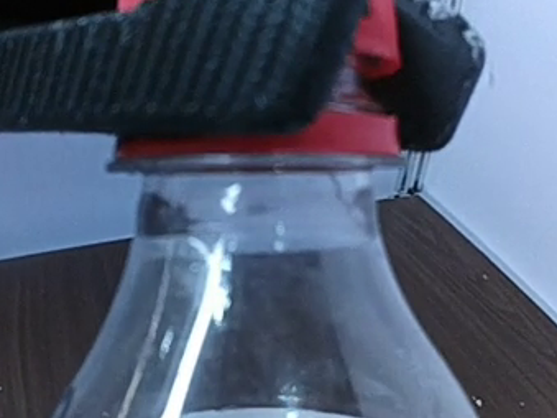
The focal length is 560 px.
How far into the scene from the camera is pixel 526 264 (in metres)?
0.668

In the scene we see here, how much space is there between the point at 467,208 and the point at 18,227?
0.604m

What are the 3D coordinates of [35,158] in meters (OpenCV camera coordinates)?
(-0.284, -0.062, 0.610)

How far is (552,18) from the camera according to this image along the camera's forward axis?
58.2cm

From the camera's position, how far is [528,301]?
62.7 centimetres

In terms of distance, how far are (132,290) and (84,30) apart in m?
0.032

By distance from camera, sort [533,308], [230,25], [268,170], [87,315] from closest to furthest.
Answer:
1. [230,25]
2. [268,170]
3. [87,315]
4. [533,308]

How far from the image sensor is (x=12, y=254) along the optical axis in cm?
64.9

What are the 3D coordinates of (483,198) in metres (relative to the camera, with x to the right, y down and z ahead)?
(0.283, -0.017, 0.735)

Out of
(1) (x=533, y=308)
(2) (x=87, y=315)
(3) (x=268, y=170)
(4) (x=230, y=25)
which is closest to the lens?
(4) (x=230, y=25)

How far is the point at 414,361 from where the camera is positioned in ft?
0.204

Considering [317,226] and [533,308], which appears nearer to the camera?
[317,226]

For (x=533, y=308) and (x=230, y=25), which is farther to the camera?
(x=533, y=308)

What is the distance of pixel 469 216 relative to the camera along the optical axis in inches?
30.11

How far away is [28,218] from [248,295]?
0.650 metres

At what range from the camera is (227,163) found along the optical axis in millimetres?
54

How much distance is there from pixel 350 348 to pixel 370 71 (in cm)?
3.0

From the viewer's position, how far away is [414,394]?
6.0 centimetres

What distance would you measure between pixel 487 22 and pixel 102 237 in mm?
578

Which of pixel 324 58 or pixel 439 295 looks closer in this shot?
pixel 324 58

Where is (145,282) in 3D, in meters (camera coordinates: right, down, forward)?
(-0.015, 0.008, 0.062)

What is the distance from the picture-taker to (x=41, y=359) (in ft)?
1.586
